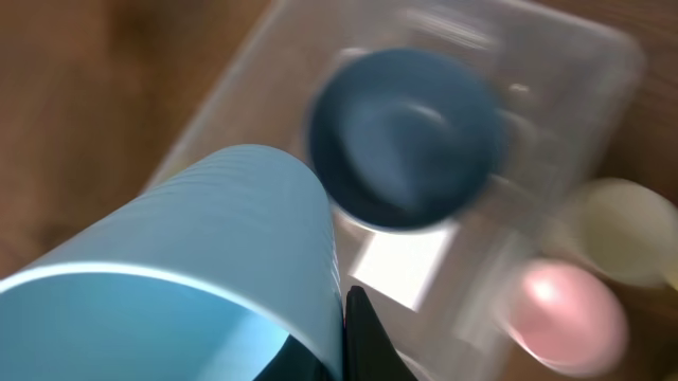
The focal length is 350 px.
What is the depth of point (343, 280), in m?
0.358
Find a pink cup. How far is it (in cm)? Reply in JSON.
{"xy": [560, 307], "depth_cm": 27.3}
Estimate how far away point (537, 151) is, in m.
0.367
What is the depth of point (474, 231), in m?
0.353
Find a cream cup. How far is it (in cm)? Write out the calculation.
Pixel: (625, 238)
Opposite edges: (599, 272), (632, 183)
Span in the image = √((632 − 599)² + (272 − 183)²) = 95 px
Real span ≈ 7.8 cm
Depth = focal length × real span ÷ span in the image = 350 × 7.8 ÷ 95 = 28.7 cm
